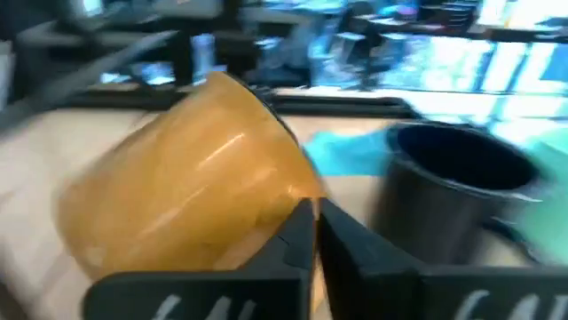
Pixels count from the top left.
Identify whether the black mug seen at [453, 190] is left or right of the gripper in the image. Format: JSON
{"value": "right"}
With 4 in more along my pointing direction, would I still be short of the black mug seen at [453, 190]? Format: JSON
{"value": false}
